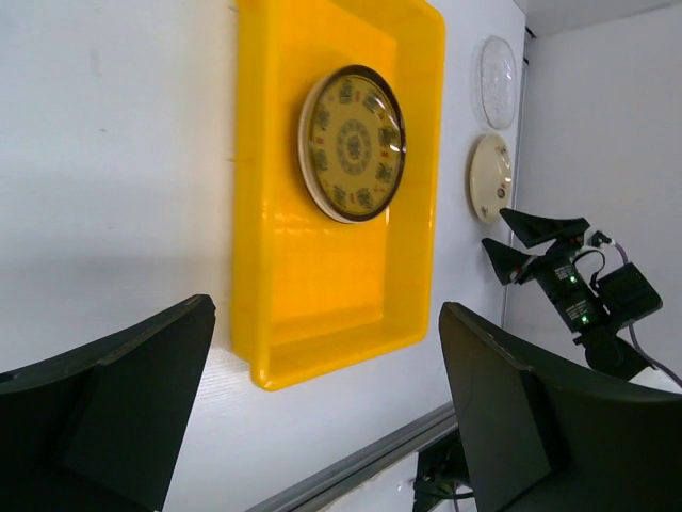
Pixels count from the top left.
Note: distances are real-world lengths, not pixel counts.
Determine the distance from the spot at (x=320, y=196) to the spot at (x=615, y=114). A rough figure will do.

approximately 69 cm

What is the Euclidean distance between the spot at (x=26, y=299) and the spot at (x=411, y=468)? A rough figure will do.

approximately 55 cm

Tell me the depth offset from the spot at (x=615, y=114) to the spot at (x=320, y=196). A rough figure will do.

approximately -38 cm

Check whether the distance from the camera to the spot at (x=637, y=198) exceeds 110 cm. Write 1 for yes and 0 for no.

0

